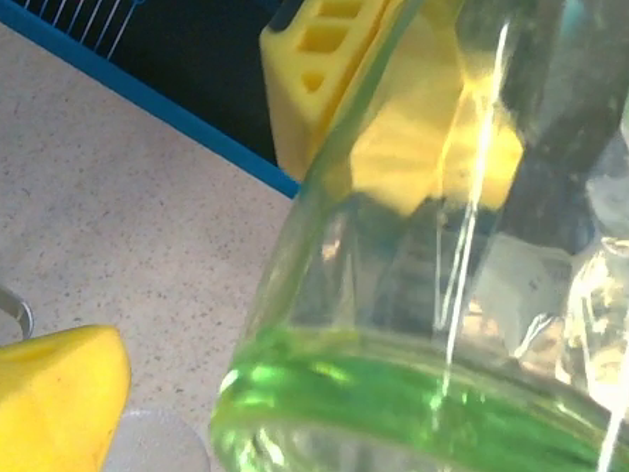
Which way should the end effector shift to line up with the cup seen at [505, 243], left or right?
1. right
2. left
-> 1.
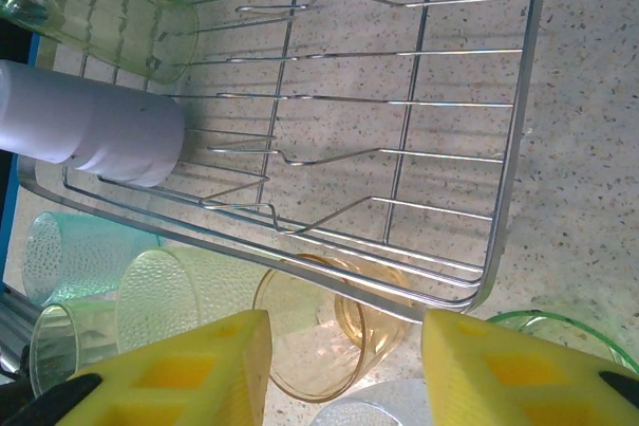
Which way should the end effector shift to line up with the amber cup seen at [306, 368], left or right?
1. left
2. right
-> 1.
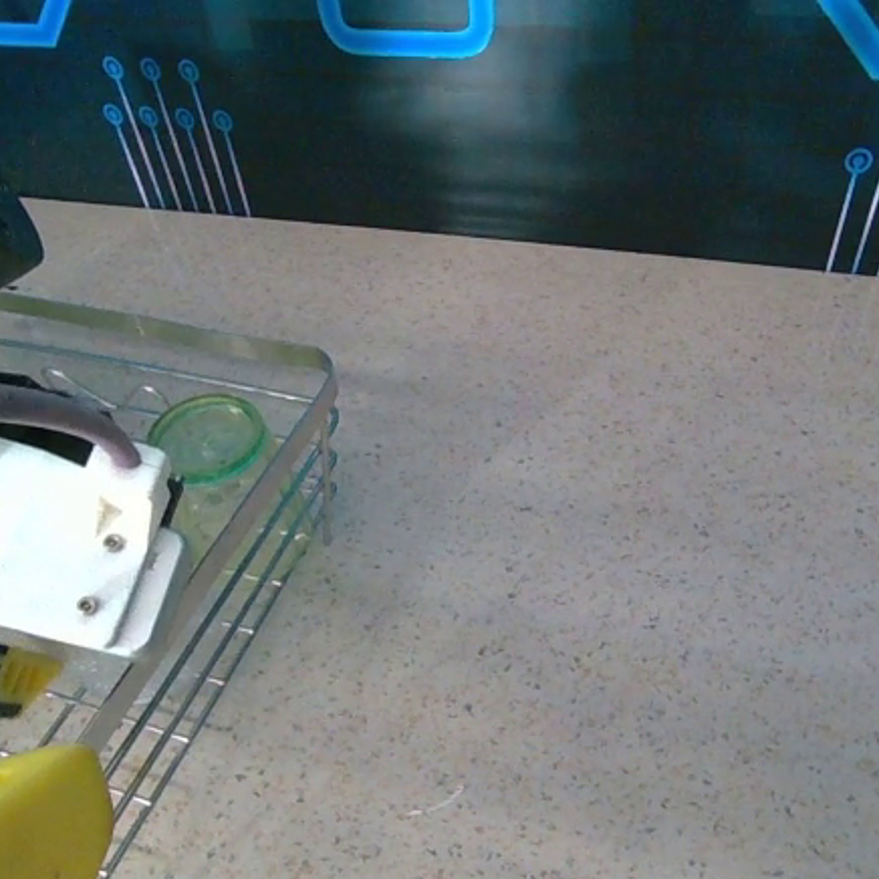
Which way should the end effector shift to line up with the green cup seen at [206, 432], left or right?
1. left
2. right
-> 1.
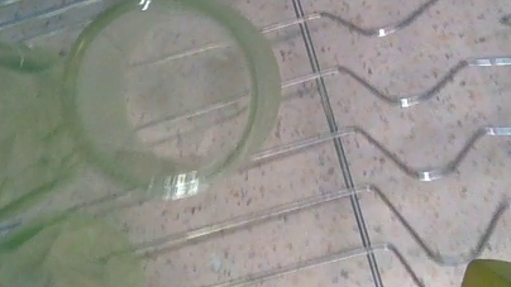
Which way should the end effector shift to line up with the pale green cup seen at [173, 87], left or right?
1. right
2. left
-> 2.
